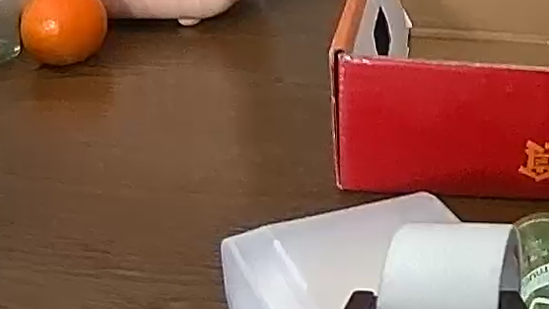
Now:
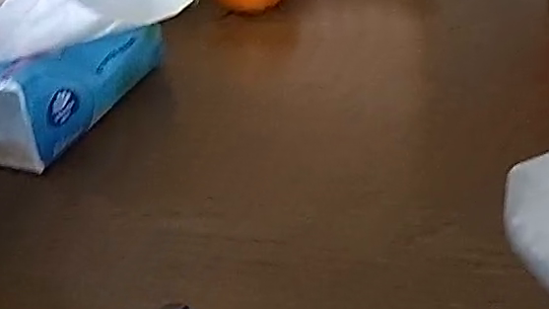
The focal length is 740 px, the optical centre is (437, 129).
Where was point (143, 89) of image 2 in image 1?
out of view
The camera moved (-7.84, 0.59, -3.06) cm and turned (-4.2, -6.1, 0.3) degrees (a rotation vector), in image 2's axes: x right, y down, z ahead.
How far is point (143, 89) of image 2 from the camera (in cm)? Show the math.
Same point in image 1: out of view, so can't triangulate
Estimated depth ≈ 43.2 cm
